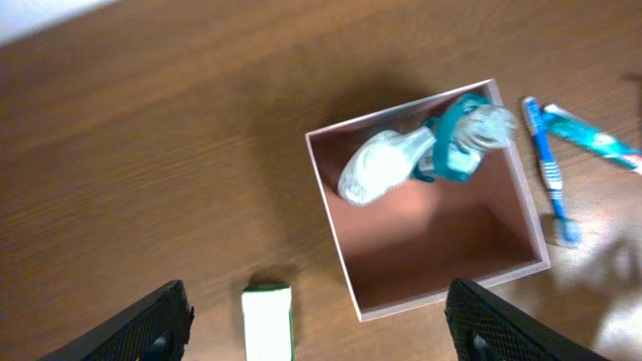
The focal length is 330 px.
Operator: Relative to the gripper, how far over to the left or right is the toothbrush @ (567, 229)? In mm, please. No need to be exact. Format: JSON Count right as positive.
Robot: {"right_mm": 304}
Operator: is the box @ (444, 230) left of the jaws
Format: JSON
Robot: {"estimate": false}
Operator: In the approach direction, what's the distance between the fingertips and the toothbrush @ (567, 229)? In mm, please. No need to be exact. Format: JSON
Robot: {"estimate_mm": 264}
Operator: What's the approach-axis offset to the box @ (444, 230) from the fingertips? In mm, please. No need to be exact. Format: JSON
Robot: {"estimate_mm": 268}
